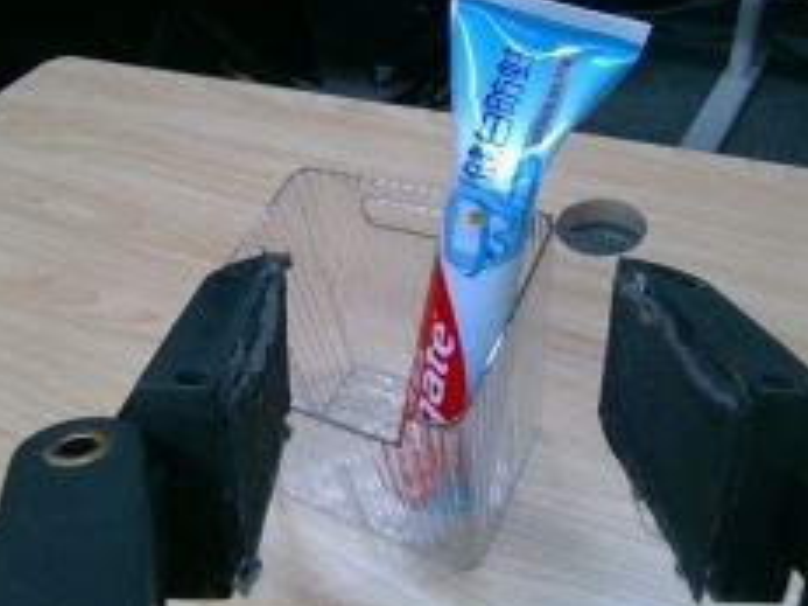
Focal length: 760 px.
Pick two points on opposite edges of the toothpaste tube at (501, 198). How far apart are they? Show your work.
Physical size ~ 17.0 cm
Edge pixels: (421, 506), (553, 1)
Size in the image = sqrt((553 - 421)**2 + (506 - 1)**2) = 522 px
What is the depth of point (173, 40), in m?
1.561
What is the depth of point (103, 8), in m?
1.409
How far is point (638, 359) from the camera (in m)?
0.095
